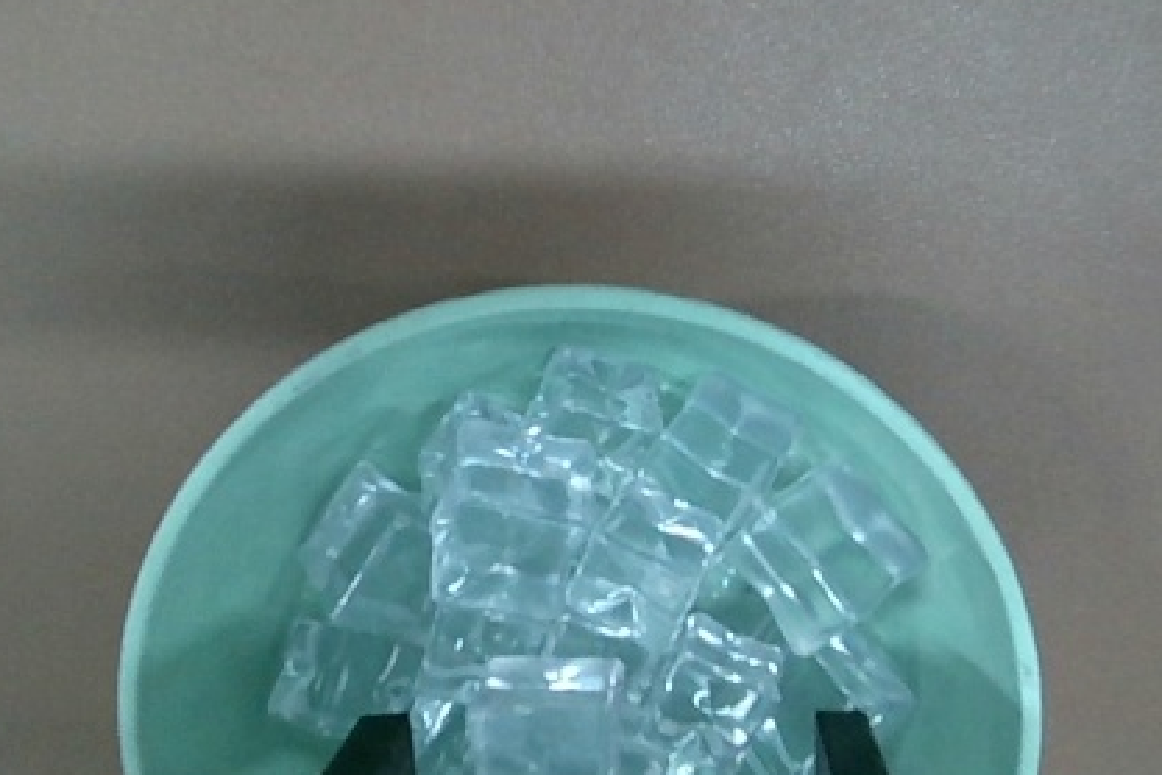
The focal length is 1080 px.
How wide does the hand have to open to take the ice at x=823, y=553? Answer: 2.6 cm
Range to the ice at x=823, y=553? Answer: 18.2 cm
